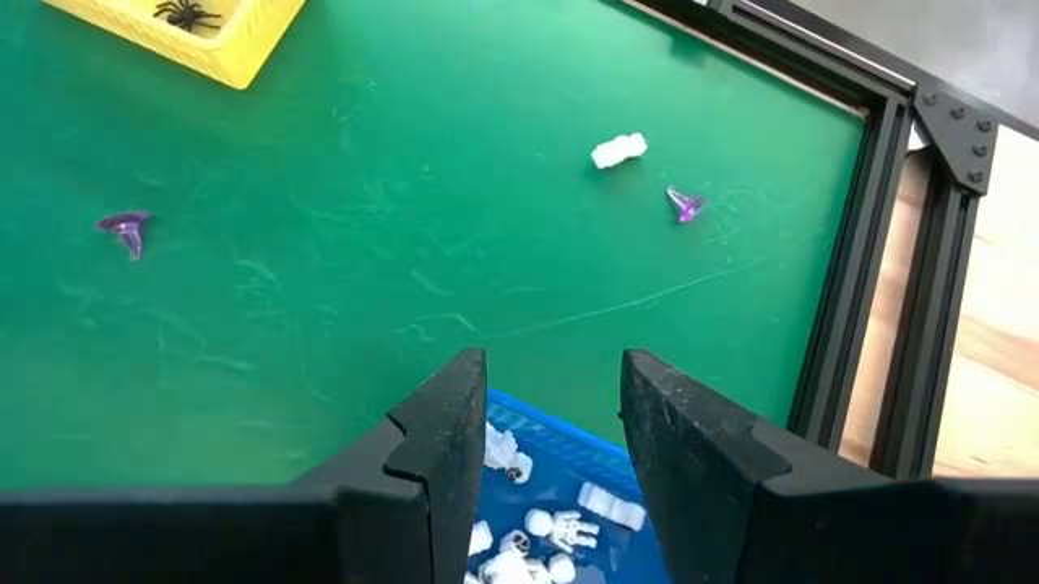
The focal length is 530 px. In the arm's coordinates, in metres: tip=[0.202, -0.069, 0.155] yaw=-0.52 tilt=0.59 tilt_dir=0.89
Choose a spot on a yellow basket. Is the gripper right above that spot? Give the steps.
Yellow basket: pixel (224, 51)
Going straight down, the gripper lands at: (516, 394)
Error right in the picture ≈ -0.138 m
Error up in the picture ≈ 0.158 m
Picture right, in the arm's axes = (cos(yaw), sin(yaw)) = (cos(-0.52), sin(-0.52)) = (0.868, -0.497)
Picture up, in the arm's axes = (-sin(yaw), cos(yaw)) = (0.497, 0.868)
Move = error right · picture right + error up · picture up = -0.138 · (0.868, -0.497) + 0.158 · (0.497, 0.868) = (-0.041, 0.206) m
Target = tip + move = (0.202, -0.069) + (-0.041, 0.206) = (0.161, 0.137) m
Length of the move = √((-0.041)² + 0.206²) = 0.210 m
Lined up (within 0.02 m)? 0.210 ≥ 0.02, so no
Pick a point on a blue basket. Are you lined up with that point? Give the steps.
Blue basket: pixel (586, 453)
Going straight down, the gripper lands at: (516, 394)
Error right in the picture ≈ 0.033 m
Error up in the picture ≈ -0.024 m
Picture right, in the arm's axes = (cos(yaw), sin(yaw)) = (cos(-0.52), sin(-0.52)) = (0.868, -0.497)
Picture up, in the arm's axes = (-sin(yaw), cos(yaw)) = (0.497, 0.868)
Move = error right · picture right + error up · picture up = 0.033 · (0.868, -0.497) + (-0.024) · (0.497, 0.868) = (0.017, -0.037) m
Target = tip + move = (0.202, -0.069) + (0.017, -0.037) = (0.219, -0.106) m
Length of the move = √(0.017² + (-0.037)²) = 0.041 m
Lined up (within 0.02 m)? 0.041 ≥ 0.02, so no
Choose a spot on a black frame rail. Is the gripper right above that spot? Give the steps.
Black frame rail: pixel (776, 33)
Going straight down, the gripper lands at: (516, 394)
Error right in the picture ≈ 0.171 m
Error up in the picture ≈ 0.229 m
Picture right, in the arm's axes = (cos(yaw), sin(yaw)) = (cos(-0.52), sin(-0.52)) = (0.868, -0.497)
Picture up, in the arm's axes = (-sin(yaw), cos(yaw)) = (0.497, 0.868)
Move = error right · picture right + error up · picture up = 0.171 · (0.868, -0.497) + 0.229 · (0.497, 0.868) = (0.262, 0.114) m
Target = tip + move = (0.202, -0.069) + (0.262, 0.114) = (0.464, 0.045) m
Length of the move = √(0.262² + 0.114²) = 0.286 m
Lined up (within 0.02 m)? 0.286 ≥ 0.02, so no
